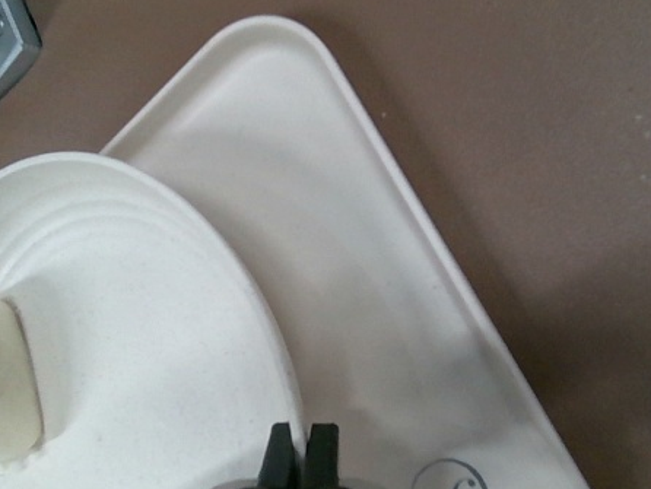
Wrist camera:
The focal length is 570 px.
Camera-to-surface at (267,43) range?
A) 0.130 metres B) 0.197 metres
B)
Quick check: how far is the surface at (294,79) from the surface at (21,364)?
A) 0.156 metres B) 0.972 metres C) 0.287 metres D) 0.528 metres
A)
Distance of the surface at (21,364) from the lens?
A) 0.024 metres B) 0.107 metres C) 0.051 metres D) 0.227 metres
D)
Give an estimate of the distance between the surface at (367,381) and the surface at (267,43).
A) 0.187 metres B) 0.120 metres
B)
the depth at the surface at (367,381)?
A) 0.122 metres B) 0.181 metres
B)
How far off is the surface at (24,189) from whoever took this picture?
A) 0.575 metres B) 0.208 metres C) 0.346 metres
B)
